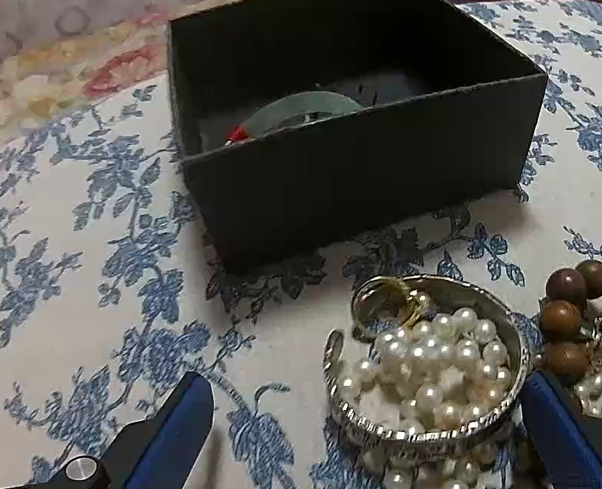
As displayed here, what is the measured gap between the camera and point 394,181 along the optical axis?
0.502 feet

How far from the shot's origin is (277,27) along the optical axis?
0.712 ft

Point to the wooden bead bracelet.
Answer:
(595, 329)

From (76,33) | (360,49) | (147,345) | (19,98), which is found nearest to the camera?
(147,345)

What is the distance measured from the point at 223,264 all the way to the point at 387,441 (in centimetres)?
8.5

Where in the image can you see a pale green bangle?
[307,110]

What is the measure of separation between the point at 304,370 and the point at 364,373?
0.065ft

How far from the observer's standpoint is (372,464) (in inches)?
4.55

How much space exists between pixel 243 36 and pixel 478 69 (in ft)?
0.389

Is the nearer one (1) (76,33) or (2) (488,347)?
(2) (488,347)

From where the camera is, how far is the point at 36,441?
0.131 metres

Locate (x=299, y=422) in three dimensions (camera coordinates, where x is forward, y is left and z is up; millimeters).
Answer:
(128, 2, -53)

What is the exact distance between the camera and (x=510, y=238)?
16.0 cm

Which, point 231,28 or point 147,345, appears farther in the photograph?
point 231,28

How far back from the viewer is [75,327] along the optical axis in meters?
0.161

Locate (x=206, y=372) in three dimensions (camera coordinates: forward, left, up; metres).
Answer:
(0.143, 0.032, -0.042)

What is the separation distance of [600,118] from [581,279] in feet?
0.469

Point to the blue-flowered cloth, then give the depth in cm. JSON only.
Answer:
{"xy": [4, 285], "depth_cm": 18.2}

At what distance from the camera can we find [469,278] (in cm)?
15.1

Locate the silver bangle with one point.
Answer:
(427, 427)

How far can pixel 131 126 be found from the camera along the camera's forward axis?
0.246 metres

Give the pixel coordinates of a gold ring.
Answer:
(387,303)

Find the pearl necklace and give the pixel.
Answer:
(427, 380)
